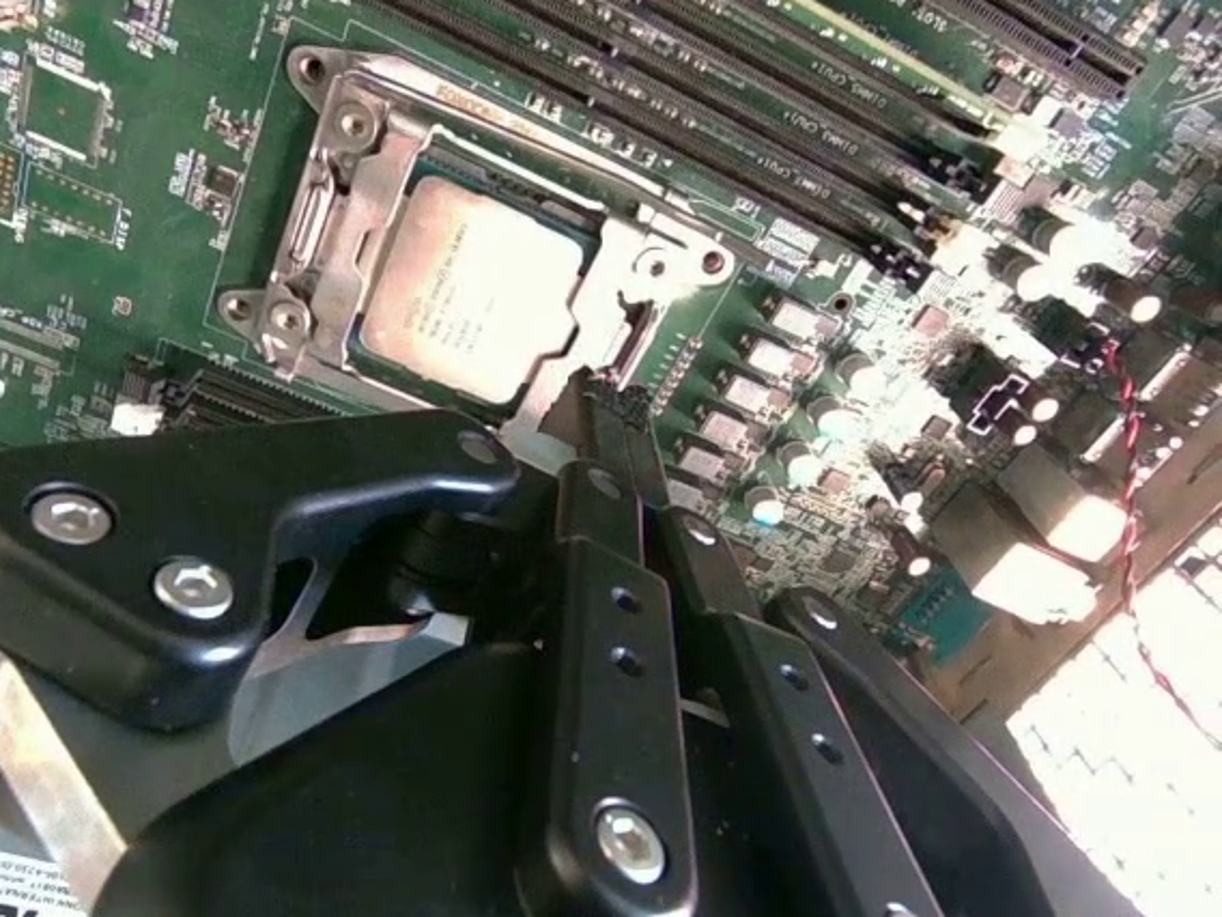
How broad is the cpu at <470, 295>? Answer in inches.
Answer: 1.7 in
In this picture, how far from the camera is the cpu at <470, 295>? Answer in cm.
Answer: 18.7 cm
